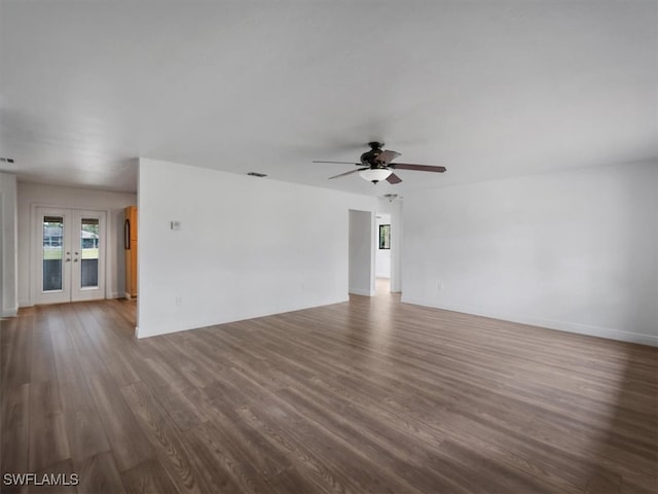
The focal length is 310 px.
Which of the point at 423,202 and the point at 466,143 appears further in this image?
the point at 423,202

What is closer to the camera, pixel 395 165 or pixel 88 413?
pixel 88 413

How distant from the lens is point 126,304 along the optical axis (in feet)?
22.2

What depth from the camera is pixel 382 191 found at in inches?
279

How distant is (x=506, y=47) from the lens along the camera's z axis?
185 centimetres

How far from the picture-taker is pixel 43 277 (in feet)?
21.7

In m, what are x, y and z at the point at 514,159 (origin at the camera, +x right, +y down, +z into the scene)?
(2.53, -1.20, 4.24)

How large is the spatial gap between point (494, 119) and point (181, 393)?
149 inches

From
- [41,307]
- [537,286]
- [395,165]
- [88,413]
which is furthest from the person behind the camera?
[41,307]

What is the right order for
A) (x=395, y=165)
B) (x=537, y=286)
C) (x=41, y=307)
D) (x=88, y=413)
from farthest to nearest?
(x=41, y=307)
(x=537, y=286)
(x=395, y=165)
(x=88, y=413)

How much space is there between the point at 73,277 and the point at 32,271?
0.69 metres

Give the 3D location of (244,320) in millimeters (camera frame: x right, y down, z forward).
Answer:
(-1464, 1269, 5371)

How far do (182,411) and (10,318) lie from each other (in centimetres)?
518

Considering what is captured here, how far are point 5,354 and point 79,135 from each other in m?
2.70

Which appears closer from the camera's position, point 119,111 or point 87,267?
point 119,111

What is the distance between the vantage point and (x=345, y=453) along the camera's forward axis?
202 centimetres

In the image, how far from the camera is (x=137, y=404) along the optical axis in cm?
258

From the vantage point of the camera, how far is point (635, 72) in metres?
2.10

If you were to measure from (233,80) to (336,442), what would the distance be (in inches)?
104

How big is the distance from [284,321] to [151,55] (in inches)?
166

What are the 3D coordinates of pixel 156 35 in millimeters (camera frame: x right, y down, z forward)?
(-977, -1199, 1767)

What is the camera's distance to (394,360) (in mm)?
3592

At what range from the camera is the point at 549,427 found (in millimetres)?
2320
